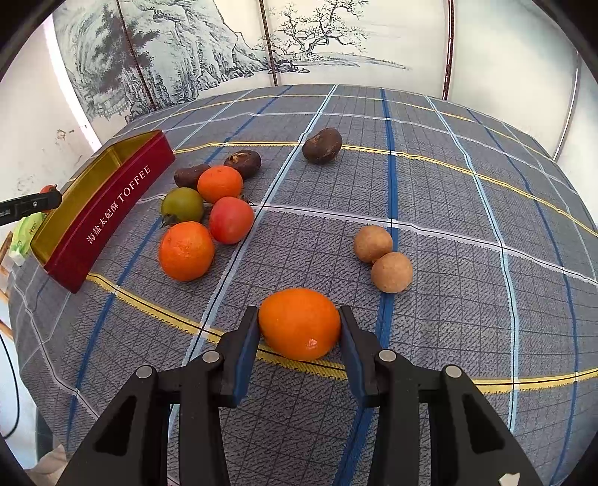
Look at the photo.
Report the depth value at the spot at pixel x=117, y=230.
About 0.202 meters.
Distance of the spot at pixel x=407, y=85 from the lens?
About 0.438 meters.
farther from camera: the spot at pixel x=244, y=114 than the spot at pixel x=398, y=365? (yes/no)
Yes.
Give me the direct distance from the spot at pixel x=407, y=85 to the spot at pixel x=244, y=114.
About 0.449 meters.
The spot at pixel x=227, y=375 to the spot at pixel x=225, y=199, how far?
About 0.121 meters.
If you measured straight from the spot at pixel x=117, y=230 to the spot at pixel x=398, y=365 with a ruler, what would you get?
About 0.284 meters.
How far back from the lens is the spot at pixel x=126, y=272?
About 0.163 meters.
